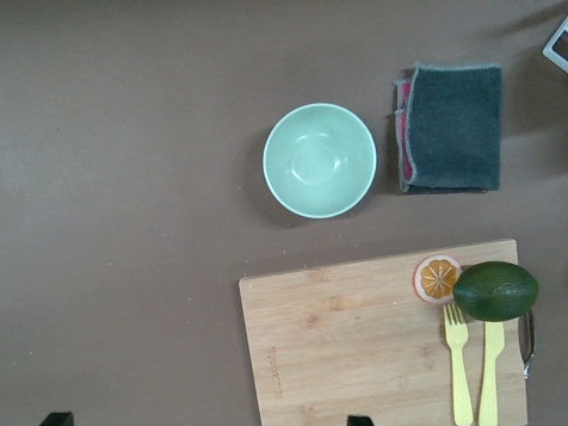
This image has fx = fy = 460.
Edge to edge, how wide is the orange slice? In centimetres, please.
4.6 cm.
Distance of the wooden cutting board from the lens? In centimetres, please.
55.9 cm.
